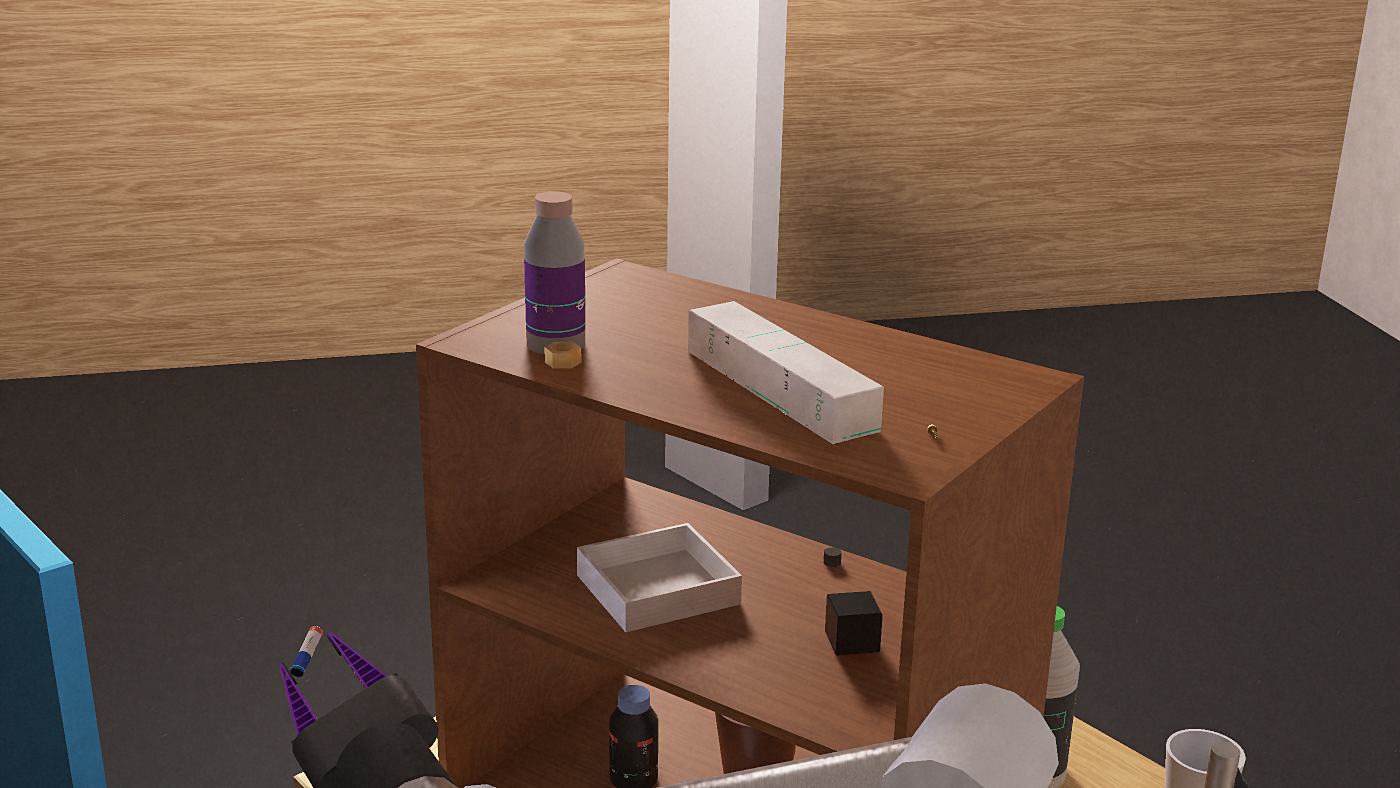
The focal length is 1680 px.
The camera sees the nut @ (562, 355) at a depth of 1.35 m.
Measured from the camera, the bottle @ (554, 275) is 1.35 m away.
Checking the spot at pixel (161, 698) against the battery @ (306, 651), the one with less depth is the battery @ (306, 651).
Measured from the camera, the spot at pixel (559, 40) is 4.65 m away.
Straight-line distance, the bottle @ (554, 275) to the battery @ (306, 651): 0.35 m.
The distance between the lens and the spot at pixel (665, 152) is 4.85 m.
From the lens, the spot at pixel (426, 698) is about 3.29 m away.
